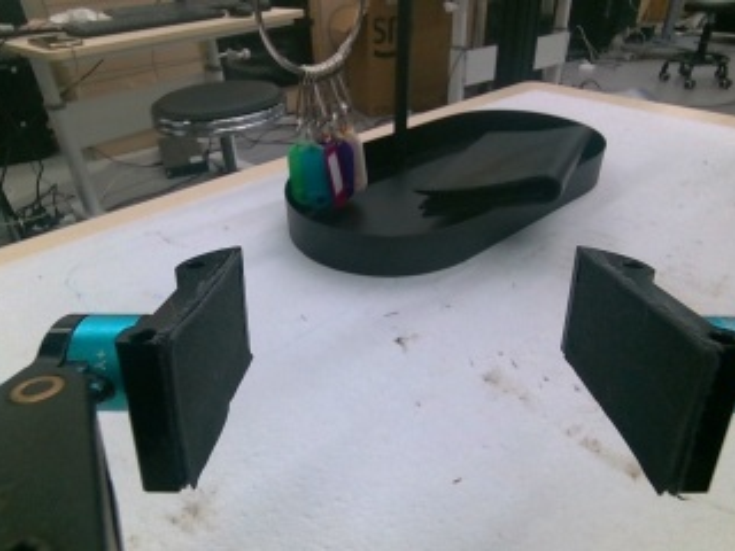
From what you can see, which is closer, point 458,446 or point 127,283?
point 458,446

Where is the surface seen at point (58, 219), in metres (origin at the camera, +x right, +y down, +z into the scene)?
(-1.072, -0.195, 1.701)

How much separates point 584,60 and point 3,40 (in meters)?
3.601

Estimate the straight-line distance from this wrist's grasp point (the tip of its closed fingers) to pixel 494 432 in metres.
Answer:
0.123

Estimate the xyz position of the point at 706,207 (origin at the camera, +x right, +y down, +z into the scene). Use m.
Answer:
(0.257, -0.051, 0.378)

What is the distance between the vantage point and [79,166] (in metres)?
1.572

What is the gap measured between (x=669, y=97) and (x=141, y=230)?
3.251m

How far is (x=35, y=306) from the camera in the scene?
0.967 ft

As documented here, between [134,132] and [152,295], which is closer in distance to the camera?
[152,295]

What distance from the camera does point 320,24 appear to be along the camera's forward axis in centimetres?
259.1

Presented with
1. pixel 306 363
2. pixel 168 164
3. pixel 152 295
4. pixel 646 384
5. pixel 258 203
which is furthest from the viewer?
pixel 168 164

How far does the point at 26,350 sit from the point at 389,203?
0.258 metres

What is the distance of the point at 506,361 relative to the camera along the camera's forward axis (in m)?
0.246

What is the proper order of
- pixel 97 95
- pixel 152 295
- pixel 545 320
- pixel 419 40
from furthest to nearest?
1. pixel 419 40
2. pixel 97 95
3. pixel 152 295
4. pixel 545 320

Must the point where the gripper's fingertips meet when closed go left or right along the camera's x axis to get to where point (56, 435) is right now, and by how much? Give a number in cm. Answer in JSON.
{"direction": "left", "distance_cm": 4.5}

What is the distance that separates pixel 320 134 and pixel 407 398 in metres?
0.192

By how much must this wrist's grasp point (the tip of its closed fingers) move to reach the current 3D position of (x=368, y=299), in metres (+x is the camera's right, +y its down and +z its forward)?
(-0.009, 0.008, 0.179)

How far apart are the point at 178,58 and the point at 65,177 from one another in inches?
30.05

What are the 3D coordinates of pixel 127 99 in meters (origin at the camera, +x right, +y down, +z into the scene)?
(-0.801, -0.587, 1.638)

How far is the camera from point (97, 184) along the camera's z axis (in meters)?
2.024

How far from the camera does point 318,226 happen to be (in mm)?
310

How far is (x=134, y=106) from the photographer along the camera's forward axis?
1660 millimetres

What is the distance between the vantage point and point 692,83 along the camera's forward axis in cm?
306.8

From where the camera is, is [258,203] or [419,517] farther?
[258,203]

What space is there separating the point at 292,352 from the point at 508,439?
4.41 inches

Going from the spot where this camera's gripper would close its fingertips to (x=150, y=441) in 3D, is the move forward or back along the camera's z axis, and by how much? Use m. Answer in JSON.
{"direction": "back", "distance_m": 0.039}

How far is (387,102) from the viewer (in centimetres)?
267.2
